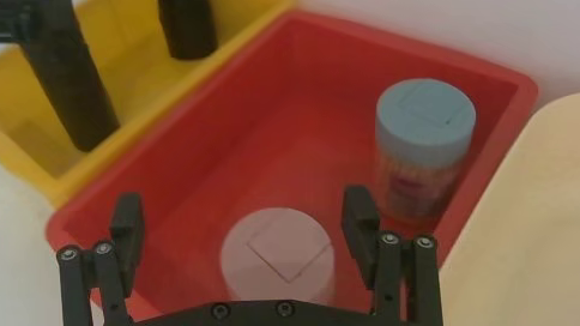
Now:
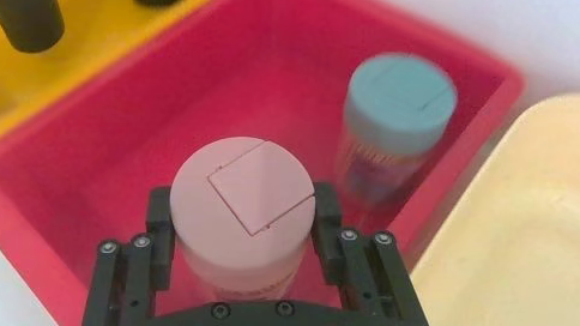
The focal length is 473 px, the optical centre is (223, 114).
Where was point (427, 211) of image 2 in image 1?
[463, 215]
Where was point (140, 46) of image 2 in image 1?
[185, 97]
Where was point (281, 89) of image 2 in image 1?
[314, 122]
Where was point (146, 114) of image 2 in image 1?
[195, 157]
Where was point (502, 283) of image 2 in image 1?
[551, 281]
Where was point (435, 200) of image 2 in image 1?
[469, 204]
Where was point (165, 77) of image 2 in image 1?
[209, 122]
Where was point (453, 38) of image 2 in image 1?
[468, 58]
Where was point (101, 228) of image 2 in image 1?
[165, 265]
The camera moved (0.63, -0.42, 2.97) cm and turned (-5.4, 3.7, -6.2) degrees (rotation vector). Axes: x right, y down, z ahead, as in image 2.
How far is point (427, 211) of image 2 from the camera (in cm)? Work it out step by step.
Same point in image 1: (463, 215)
Lens distortion: small
Without the rotation = (463, 215) rotated by (5.4, -3.7, 6.2) degrees = (413, 189)
Disparity in y = 189 - 211 = -22 px
Pixels from centre = 189 - 114 = 75 px
Depth = (focal length × move down - pixels from centre × move ahead) / disparity = (473 × (-0.42) - 75 × 2.97) / (-22) = (-198.66 - 222.75) / (-22) = -421.41 / (-22) = 19.2 cm
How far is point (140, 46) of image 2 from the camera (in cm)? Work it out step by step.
Same point in image 1: (185, 97)
Lens distortion: small
Without the rotation = (185, 97) rotated by (5.4, -3.7, 6.2) degrees = (158, 46)
Disparity in x = 158 - 140 = 18 px
Pixels from centre = 158 - 223 = -65 px
Depth = (focal length × move right - pixels from centre × move ahead) / disparity = (473 × 0.63 - (-65) × 2.97) / 18 = (297.99 - (-193.05)) / 18 = 491.04 / 18 = 27.3 cm
